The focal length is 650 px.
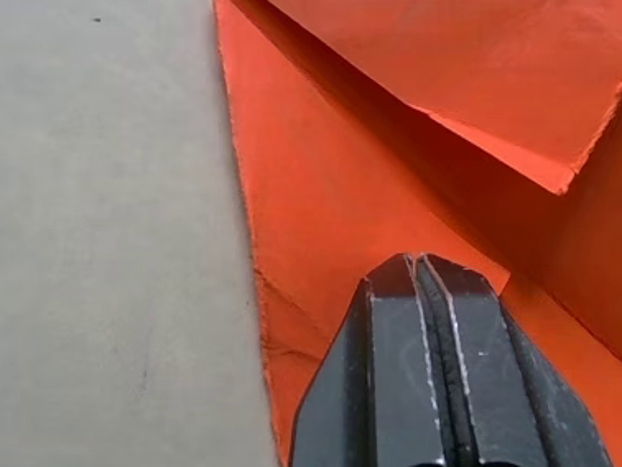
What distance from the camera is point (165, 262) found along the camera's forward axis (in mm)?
96

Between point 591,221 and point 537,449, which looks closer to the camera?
point 537,449

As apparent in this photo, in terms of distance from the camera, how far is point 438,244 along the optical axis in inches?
4.43

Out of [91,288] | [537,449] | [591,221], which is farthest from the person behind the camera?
[591,221]

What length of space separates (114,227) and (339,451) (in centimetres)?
5.1

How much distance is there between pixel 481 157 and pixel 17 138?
0.07 m

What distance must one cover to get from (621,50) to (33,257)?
0.09 metres

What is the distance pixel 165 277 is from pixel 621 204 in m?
0.08

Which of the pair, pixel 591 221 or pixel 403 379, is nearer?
pixel 403 379

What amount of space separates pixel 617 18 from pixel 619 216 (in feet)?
0.11

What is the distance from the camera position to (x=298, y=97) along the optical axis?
0.364 feet

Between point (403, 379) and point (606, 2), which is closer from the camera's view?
point (403, 379)

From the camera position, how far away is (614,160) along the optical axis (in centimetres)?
10.9

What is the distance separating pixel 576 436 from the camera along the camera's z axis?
0.201ft

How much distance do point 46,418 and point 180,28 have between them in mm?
69

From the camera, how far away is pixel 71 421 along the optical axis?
83mm

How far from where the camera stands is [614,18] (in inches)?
4.02

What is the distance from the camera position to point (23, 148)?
0.10 meters

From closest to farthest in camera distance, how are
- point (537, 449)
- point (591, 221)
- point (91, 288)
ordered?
point (537, 449), point (91, 288), point (591, 221)

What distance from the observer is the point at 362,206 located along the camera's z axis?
0.11 metres

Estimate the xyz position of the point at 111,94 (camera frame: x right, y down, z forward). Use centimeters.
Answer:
(-3.1, -2.2, 10.5)

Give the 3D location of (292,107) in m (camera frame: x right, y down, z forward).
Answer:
(-0.003, -0.021, 0.110)

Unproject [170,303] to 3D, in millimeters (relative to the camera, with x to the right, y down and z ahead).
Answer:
(-20, 10, 94)
